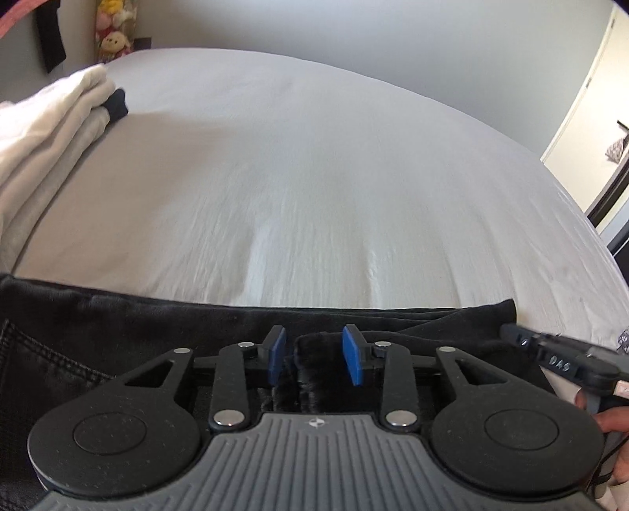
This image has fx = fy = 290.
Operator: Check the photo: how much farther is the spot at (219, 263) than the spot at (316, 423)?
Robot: 7.2 inches.
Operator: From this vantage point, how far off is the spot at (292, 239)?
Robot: 11.1 inches.
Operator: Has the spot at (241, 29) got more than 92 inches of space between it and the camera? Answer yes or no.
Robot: No.
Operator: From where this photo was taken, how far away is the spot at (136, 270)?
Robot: 8.6 inches.
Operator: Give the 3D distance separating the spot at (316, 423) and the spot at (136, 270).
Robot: 8.8 inches.
